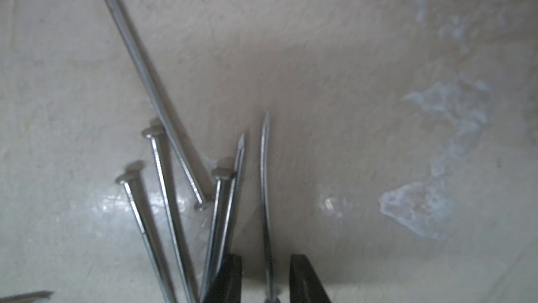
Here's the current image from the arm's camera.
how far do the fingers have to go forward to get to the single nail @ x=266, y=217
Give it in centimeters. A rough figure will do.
about 1 centimeter
